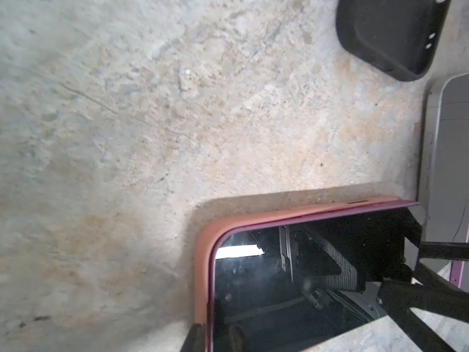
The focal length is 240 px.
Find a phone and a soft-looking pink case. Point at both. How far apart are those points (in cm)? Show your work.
Phone: pixel (291, 269), depth ≈ 11.5 cm
Soft-looking pink case: pixel (220, 229), depth ≈ 9.7 cm
Difference in the image plane ≈ 4.0 cm
Depth difference = 11.5 - 9.7 = 1.8 cm
Distance = sqrt(difference in the image plane^2 + depth difference^2) = sqrt(4.0^2 + 1.8^2) = 4.4 cm
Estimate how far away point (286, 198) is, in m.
0.121
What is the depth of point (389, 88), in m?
0.142
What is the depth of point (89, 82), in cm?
7.6
